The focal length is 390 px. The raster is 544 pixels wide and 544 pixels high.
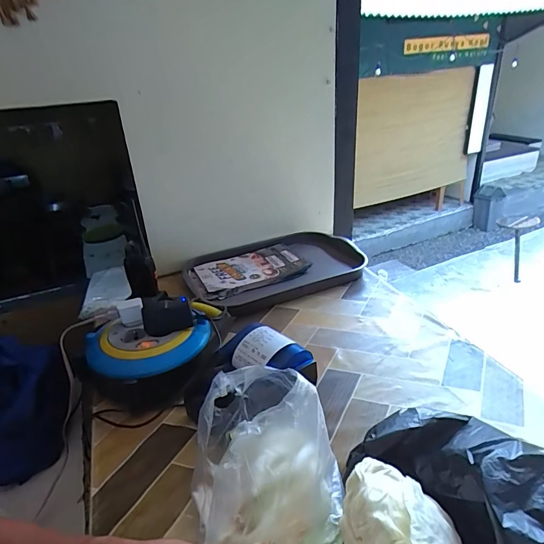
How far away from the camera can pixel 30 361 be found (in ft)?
2.13

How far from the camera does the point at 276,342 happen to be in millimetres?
528

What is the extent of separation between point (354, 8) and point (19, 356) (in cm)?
107.3

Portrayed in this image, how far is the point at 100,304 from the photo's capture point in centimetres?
77.4

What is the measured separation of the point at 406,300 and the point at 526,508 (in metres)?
0.50

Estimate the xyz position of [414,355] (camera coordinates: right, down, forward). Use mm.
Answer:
(234, 137, 644)

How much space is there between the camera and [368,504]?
336 millimetres

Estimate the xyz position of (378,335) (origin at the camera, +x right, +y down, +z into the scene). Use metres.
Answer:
(0.188, 0.112, 0.695)

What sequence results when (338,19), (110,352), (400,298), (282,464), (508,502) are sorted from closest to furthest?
(508,502) → (282,464) → (110,352) → (400,298) → (338,19)

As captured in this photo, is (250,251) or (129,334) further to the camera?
(250,251)

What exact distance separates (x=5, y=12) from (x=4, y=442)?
67.0cm

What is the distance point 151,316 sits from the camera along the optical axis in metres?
0.58

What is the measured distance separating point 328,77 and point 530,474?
956mm

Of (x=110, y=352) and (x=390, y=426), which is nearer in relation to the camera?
(x=390, y=426)

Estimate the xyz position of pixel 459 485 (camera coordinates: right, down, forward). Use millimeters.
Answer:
(178, 203, 374)

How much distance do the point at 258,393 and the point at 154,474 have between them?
0.16 m

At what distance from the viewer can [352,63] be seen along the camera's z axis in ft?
3.54

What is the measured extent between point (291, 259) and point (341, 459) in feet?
1.76

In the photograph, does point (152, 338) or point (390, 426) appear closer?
point (390, 426)

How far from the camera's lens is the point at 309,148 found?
1.02 m

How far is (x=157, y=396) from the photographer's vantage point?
55.6 cm

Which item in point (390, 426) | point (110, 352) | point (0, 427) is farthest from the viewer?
point (0, 427)

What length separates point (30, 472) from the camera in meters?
0.68
